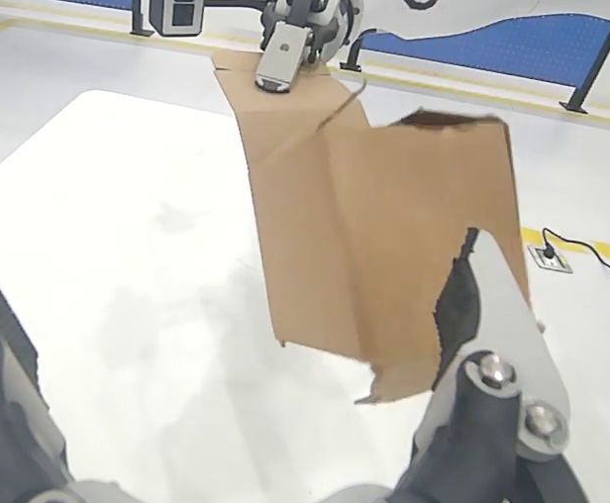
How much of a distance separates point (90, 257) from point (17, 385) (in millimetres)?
372

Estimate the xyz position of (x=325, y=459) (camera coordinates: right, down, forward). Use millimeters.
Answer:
(13, 138, 330)

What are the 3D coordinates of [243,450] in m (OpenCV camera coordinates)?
(-0.041, 0.131, 0.319)

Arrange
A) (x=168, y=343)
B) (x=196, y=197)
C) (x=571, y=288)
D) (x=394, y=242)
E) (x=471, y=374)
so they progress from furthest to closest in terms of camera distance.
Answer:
1. (x=571, y=288)
2. (x=196, y=197)
3. (x=168, y=343)
4. (x=394, y=242)
5. (x=471, y=374)

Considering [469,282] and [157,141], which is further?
[157,141]

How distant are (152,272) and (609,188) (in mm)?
2544

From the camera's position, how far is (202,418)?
326mm

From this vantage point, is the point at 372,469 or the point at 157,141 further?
the point at 157,141

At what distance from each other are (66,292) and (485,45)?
10.751 feet

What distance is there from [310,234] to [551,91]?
3.620 m

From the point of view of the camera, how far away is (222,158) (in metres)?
0.608

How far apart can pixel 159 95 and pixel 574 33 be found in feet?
8.388

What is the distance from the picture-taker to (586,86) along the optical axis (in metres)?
3.197

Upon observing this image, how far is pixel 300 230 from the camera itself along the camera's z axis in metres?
0.184

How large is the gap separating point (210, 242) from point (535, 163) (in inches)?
93.40

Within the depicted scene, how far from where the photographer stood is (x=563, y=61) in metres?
3.121

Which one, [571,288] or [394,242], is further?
[571,288]

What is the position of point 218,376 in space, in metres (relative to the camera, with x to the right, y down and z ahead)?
(-0.064, 0.093, 0.355)

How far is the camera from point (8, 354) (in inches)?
2.95

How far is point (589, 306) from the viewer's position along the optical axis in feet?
5.422

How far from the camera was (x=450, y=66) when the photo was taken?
3.168 meters

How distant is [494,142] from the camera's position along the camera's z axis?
0.185 m

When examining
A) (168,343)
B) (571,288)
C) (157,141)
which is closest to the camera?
(168,343)
